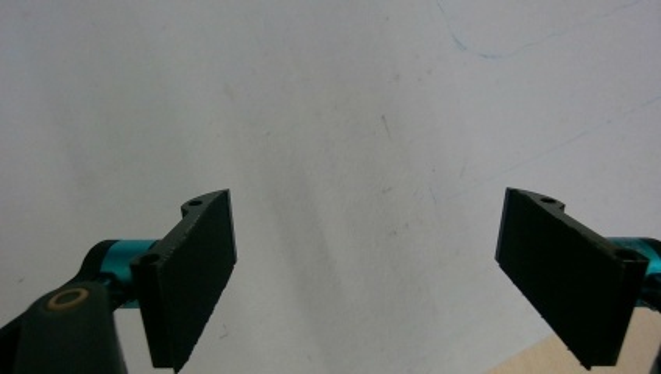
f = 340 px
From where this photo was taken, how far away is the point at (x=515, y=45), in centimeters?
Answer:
22.3cm.
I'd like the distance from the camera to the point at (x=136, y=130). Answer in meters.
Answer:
0.182m.
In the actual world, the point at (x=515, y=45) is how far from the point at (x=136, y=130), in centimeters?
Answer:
24.0cm.
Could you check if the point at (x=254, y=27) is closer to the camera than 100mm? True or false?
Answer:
False.
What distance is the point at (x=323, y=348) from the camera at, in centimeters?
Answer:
20.5cm.
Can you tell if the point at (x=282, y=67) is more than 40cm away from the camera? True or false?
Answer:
False.
